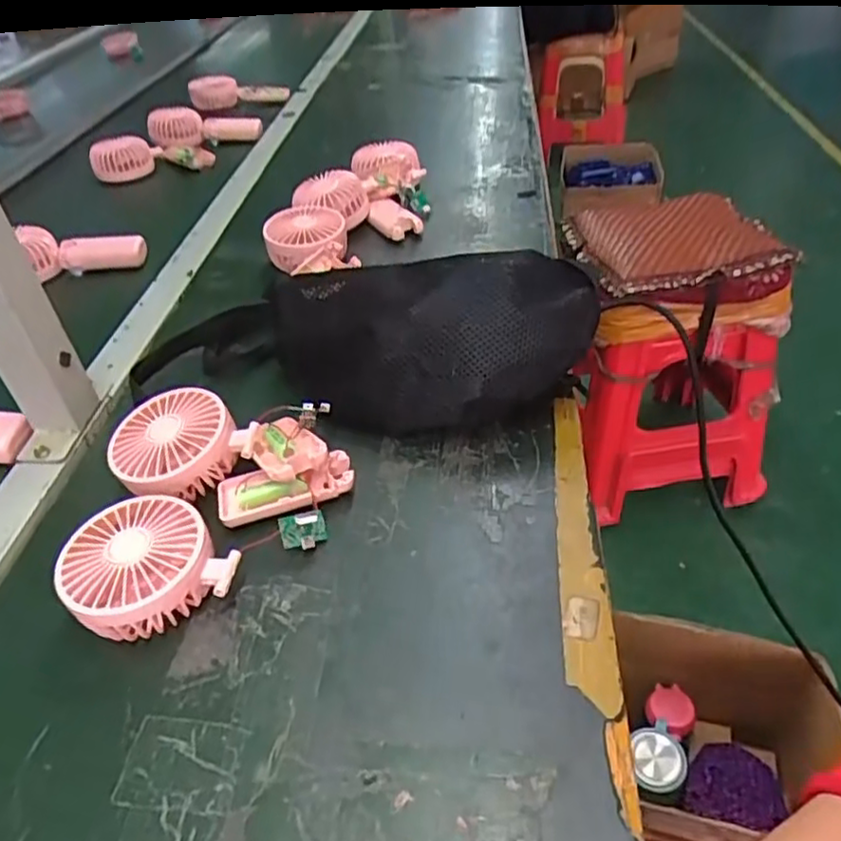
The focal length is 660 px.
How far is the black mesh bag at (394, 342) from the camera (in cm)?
53.5
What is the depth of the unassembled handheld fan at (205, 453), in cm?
47.9
